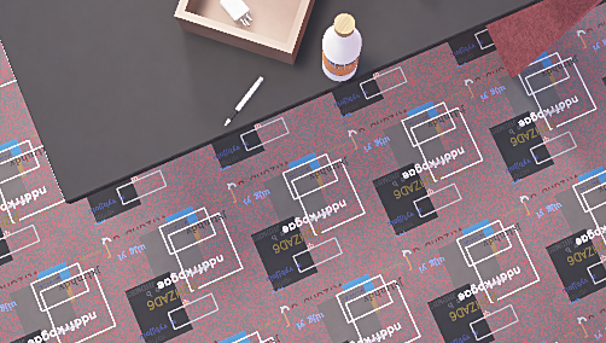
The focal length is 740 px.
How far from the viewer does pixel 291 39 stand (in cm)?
120.4

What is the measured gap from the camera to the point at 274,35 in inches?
50.34

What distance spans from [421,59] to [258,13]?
1.024 m

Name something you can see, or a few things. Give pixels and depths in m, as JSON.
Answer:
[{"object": "charger", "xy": [236, 9], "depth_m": 1.251}]

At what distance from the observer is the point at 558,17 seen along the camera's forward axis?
5.609 ft

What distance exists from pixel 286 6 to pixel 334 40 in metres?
0.224

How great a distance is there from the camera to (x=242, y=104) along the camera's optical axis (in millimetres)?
1263

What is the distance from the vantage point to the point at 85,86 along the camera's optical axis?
1278mm

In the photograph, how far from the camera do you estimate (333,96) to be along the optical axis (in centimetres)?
220.2

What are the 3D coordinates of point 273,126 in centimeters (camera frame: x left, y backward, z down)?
(8.6, -219.5, -13.5)

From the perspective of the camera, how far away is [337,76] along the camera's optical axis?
1240 mm

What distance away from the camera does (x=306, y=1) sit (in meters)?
1.210

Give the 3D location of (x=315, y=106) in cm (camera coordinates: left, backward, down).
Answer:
(-3.8, -219.9, -19.3)
